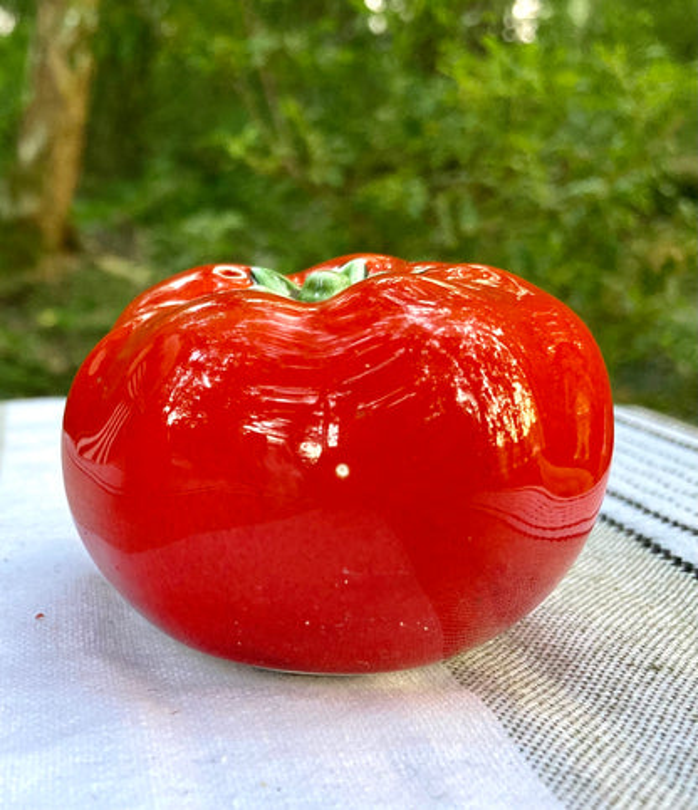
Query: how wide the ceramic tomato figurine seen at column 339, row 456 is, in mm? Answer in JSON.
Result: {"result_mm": 106}
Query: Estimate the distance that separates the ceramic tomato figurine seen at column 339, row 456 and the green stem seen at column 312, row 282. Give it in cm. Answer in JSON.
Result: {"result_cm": 5.5}
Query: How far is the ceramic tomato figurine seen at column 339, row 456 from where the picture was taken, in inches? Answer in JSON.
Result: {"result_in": 11.0}
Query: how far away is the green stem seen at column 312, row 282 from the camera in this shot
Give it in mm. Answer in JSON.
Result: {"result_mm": 320}
